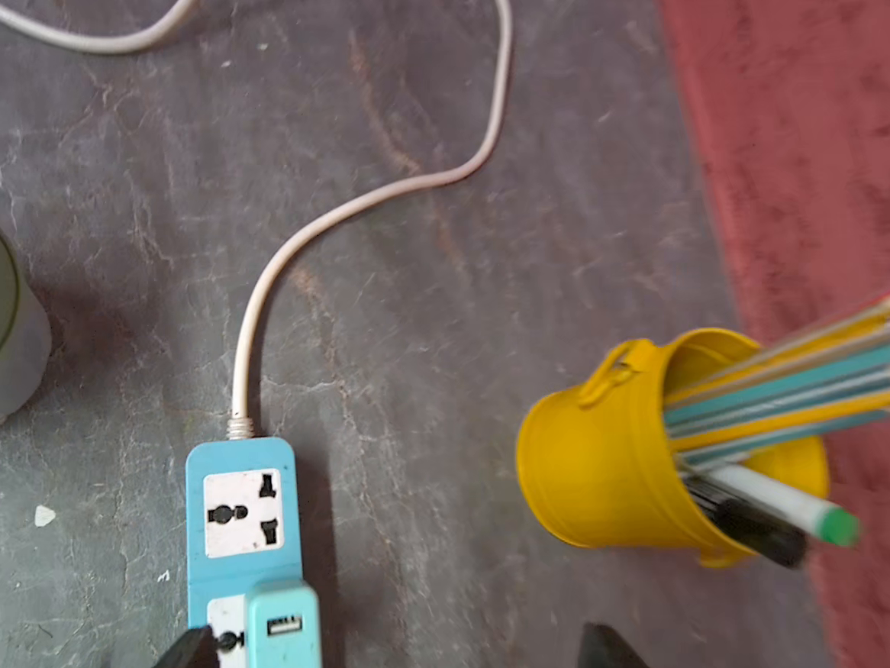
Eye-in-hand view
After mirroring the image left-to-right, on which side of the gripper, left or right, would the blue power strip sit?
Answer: right
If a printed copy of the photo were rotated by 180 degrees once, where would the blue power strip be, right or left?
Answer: right
